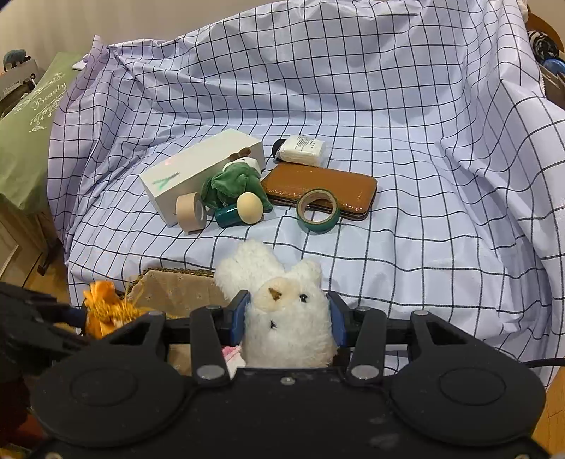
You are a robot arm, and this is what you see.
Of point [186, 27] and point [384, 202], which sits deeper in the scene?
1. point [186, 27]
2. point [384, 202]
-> 1
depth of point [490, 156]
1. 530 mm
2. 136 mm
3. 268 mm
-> 3
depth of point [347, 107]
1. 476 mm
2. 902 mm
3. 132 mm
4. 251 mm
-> 1
